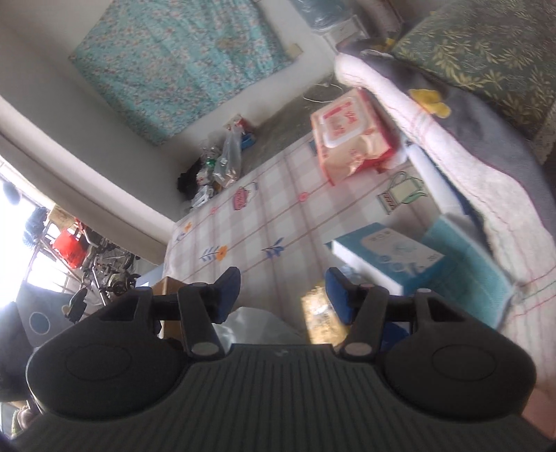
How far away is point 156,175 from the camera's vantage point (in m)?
1.96

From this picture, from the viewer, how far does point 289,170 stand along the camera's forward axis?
0.57 m

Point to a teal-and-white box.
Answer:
(389,257)

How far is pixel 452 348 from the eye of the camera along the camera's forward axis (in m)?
0.05

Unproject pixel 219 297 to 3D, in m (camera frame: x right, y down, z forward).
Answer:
(-0.023, 0.031, 0.092)

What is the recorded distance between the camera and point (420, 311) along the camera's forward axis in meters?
0.07

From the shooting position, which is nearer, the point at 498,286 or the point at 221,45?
the point at 498,286

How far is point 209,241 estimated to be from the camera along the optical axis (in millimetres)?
646

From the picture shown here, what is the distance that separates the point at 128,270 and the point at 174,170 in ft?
3.50

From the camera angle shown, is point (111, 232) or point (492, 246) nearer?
point (492, 246)

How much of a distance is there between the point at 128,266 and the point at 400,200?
2.50m

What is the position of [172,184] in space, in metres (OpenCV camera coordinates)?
(-0.929, -0.261, 2.072)

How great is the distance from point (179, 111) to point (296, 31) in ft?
3.55

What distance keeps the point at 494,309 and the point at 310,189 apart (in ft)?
1.26

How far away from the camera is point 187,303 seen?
7.9 centimetres

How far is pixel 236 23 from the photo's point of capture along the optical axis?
127.5cm

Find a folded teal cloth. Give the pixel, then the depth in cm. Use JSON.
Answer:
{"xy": [469, 264], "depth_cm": 21.5}

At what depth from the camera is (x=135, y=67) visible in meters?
1.49

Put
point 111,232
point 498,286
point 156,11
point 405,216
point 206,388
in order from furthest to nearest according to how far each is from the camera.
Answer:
point 111,232, point 156,11, point 405,216, point 498,286, point 206,388
